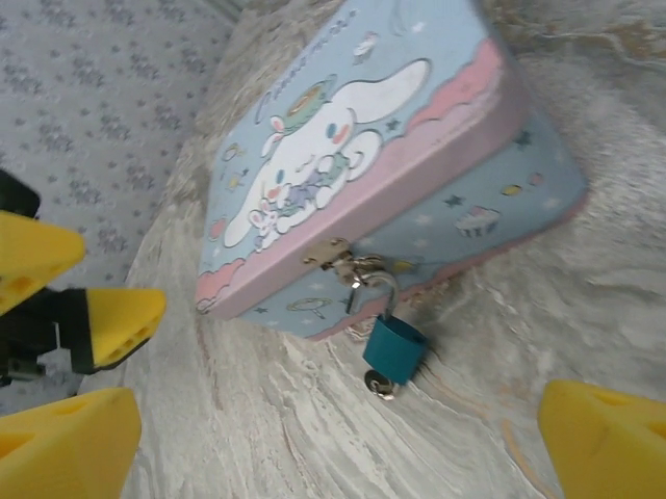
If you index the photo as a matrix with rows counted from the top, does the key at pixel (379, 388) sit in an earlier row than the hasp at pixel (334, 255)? no
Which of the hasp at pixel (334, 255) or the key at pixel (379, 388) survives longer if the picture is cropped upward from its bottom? the hasp
